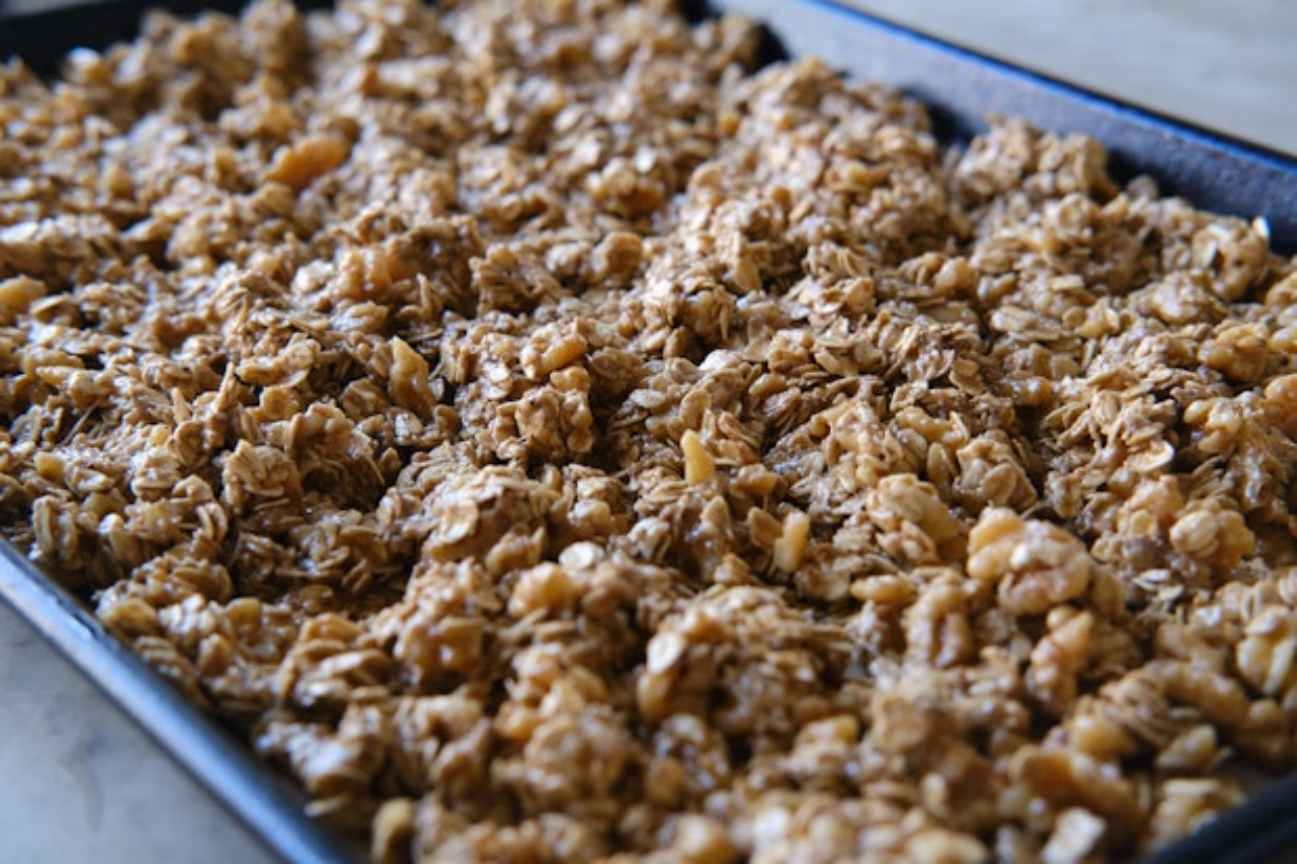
How far off is the nut piece at (1028, 561) from whoever took this picture?
Options: 74.3 cm | 36.1 cm | 152.8 cm
36.1 cm
How far off is the surface at (413, 467) from whoever took this picture?
Options: 87.0 cm | 40.3 cm
40.3 cm
How far off is the surface at (212, 482) from whoever took this picture?
Options: 40.0 cm | 77.7 cm
40.0 cm
How far off is the surface at (70, 277) from whoever took this picture?
Options: 47.2 cm | 25.6 cm
47.2 cm
How far off is the surface at (722, 218) from whoever took this picture?
Options: 21.3 cm | 46.3 cm | 9.8 cm
46.3 cm
Using depth, how far is the nut piece at (1028, 561) from the surface at (413, 467)?
Options: 4.7 cm | 7.4 cm | 11.8 cm
11.8 cm
